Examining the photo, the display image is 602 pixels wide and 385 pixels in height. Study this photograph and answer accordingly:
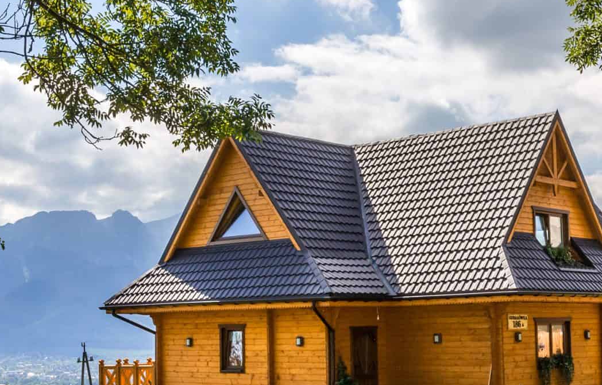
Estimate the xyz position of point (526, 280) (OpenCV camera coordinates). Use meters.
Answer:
(4.89, 1.92, 19.01)

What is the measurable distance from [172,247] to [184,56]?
13751 mm

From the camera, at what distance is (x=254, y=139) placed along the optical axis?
11304 millimetres

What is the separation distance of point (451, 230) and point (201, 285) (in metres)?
6.25

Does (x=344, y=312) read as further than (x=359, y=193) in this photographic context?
No

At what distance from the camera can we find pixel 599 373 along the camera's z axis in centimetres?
2266

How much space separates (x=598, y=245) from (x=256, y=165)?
9679 millimetres

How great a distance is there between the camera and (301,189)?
901 inches

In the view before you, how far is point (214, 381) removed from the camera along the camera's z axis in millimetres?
21729

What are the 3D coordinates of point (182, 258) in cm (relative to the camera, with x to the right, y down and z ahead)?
(-313, 179, 2353)

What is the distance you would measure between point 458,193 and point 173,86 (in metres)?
12.7

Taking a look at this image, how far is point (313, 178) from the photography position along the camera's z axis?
2362 cm

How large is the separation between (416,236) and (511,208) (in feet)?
7.90

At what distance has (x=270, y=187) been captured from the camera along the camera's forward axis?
72.5 ft

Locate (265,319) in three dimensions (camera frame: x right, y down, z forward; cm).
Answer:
(-85, 304, 2088)

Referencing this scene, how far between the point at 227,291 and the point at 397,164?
6.49 metres

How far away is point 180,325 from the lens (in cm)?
2260

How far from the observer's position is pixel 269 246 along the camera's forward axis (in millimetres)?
21758

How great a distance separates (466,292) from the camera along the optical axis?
745 inches
